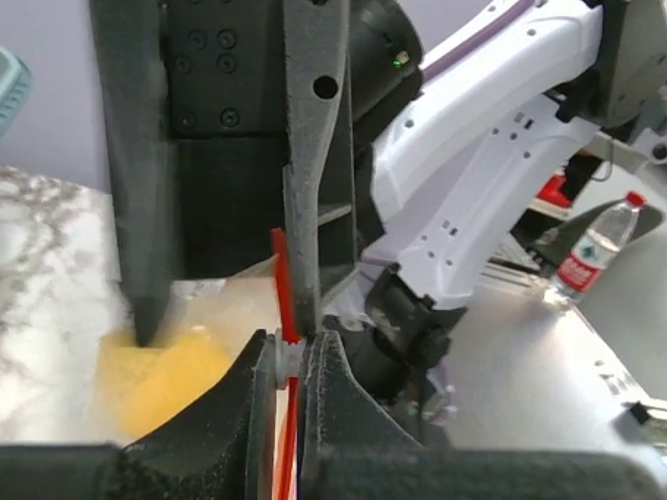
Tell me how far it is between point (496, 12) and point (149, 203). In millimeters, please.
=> ~298 millimeters
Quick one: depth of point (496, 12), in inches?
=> ~14.4 inches
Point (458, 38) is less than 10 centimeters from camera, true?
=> no
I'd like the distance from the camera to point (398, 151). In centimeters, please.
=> ~34.2 centimeters
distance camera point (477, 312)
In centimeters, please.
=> ~87.2 centimeters
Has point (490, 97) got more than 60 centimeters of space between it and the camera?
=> no
